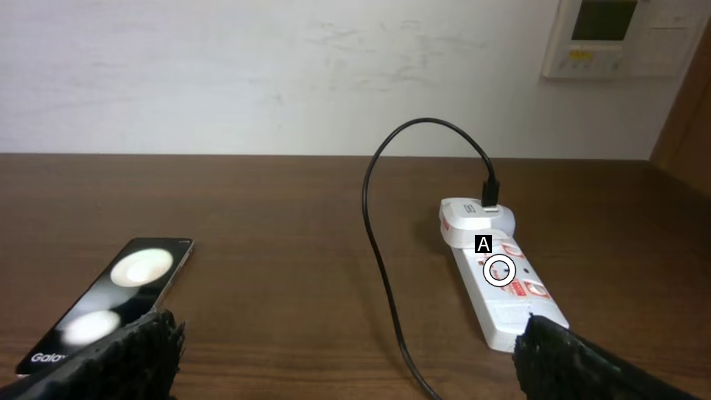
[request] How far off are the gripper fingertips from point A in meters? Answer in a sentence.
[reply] The distance from the fingertips to point A is 0.277 metres.
